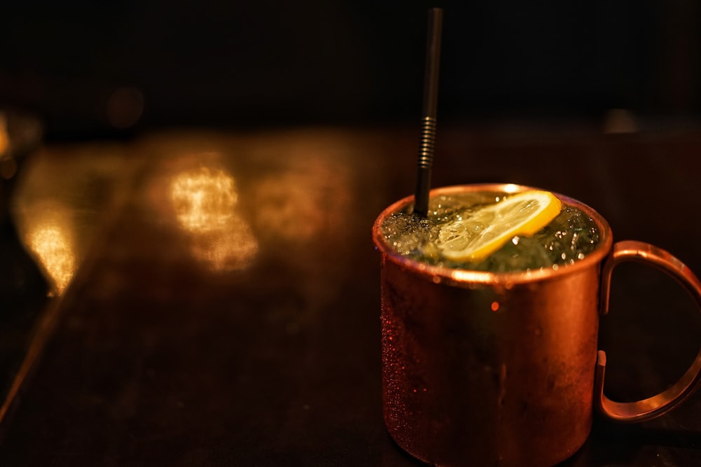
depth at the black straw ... 40.9 centimetres
